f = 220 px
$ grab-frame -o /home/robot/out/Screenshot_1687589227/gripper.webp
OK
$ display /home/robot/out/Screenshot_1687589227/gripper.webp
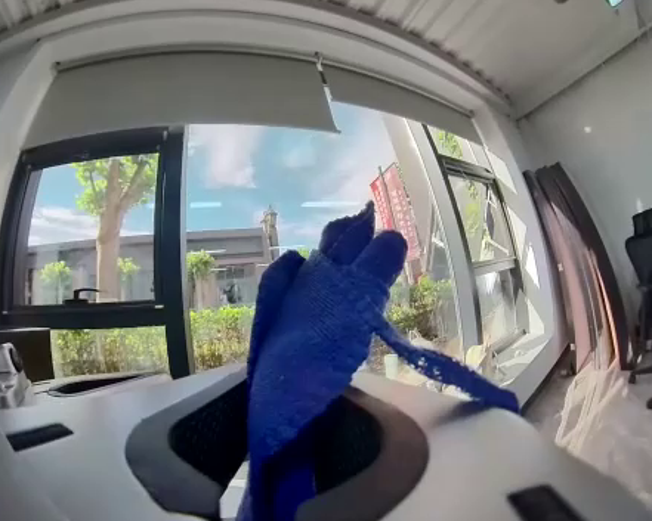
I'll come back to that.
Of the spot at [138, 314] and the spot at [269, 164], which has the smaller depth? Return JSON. {"result": "spot at [138, 314]"}
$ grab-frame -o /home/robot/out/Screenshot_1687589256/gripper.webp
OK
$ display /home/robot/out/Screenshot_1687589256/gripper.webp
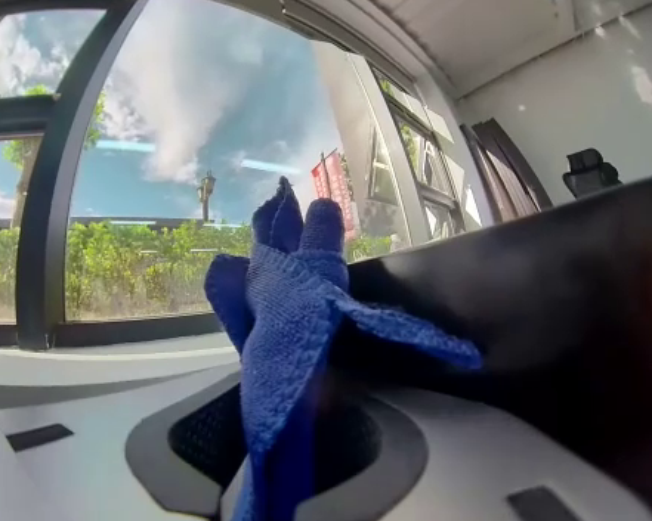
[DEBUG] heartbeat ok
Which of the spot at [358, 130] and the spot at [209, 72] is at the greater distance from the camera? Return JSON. {"result": "spot at [358, 130]"}
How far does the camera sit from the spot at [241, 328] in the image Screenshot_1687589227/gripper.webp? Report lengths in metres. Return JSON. {"result_m": 0.918}
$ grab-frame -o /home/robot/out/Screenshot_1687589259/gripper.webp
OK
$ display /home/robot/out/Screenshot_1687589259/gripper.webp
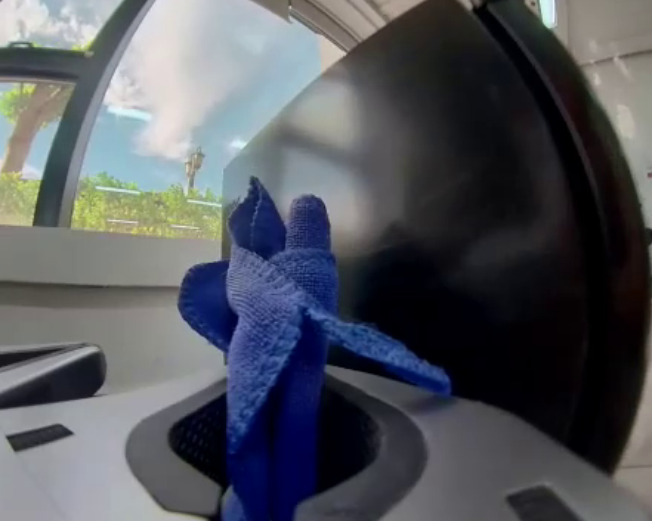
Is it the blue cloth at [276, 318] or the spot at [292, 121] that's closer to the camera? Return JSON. {"result": "blue cloth at [276, 318]"}
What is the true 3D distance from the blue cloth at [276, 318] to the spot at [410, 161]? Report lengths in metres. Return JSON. {"result_m": 0.107}
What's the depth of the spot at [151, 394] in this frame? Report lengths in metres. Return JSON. {"result_m": 0.056}
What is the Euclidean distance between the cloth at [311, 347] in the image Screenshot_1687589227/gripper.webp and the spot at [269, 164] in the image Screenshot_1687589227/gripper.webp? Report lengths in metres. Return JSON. {"result_m": 1.157}
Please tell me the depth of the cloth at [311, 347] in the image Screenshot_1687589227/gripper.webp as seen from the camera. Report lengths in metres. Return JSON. {"result_m": 0.076}
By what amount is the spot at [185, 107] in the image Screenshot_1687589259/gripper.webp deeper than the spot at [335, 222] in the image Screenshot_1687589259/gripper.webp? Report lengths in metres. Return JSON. {"result_m": 0.559}
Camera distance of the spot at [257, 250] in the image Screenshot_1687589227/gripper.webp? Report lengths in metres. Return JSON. {"result_m": 0.993}
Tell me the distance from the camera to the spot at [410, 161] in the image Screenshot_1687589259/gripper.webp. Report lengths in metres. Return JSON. {"result_m": 0.117}
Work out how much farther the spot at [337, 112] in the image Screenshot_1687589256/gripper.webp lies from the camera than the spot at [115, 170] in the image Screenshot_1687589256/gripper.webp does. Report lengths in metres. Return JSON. {"result_m": 0.843}
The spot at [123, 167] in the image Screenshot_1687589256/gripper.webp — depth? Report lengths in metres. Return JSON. {"result_m": 0.485}
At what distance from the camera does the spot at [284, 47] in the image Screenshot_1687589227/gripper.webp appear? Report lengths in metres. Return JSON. {"result_m": 1.067}
